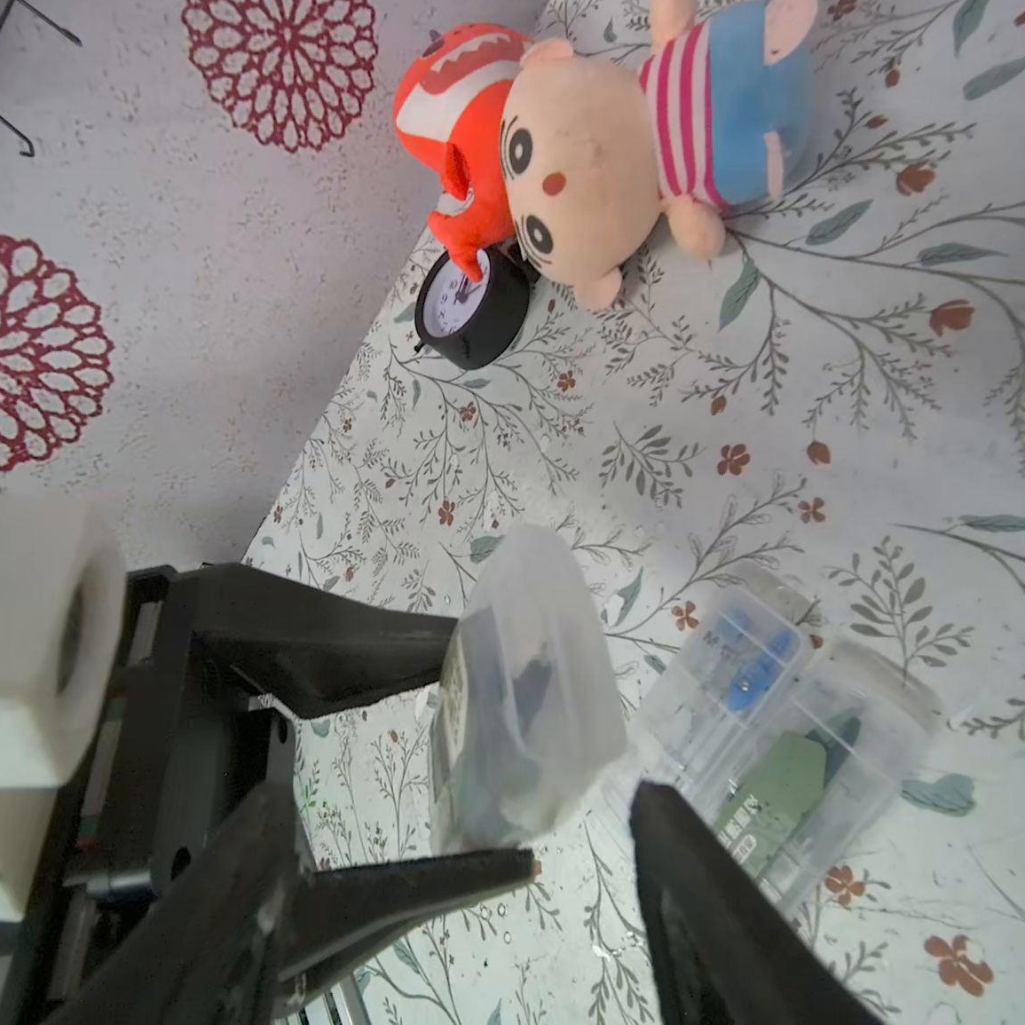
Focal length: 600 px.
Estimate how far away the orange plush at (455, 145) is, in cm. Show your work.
True size: about 17.9 cm
Edge pixels: (448, 252), (465, 24)
Apparent size = sqrt((465 - 448)^2 + (252 - 24)^2) = 229 px
Depth = focal length * true size / apparent size = 600 * 17.9 / 229 = 46.9 cm
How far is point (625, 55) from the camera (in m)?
0.461
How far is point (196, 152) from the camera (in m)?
0.532
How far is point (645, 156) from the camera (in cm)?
32.5
